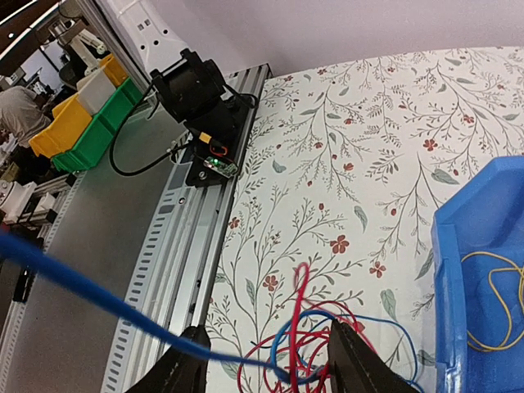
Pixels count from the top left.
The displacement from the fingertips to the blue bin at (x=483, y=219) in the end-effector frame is 6 inches to the right, 0 inches up and 3 inches forward.
